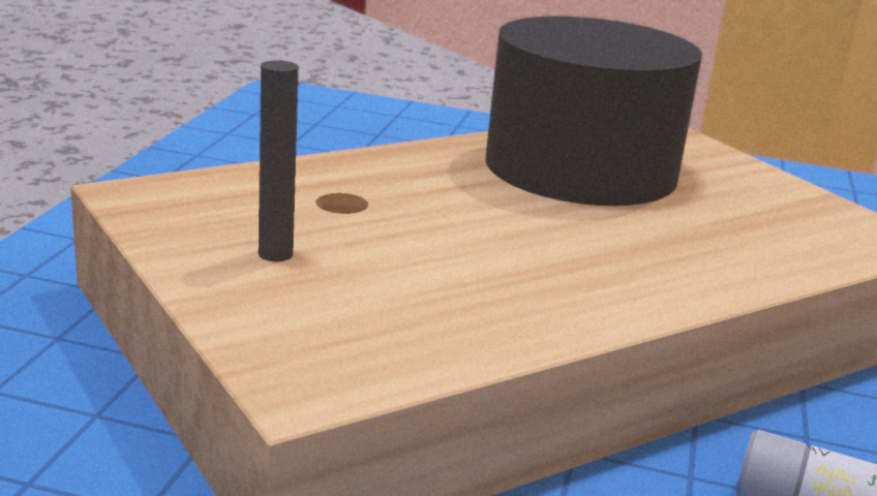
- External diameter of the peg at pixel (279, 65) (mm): 8
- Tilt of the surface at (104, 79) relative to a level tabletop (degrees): 0
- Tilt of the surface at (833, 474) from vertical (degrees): 57
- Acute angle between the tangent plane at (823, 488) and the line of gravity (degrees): 32
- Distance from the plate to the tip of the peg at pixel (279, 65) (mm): 43
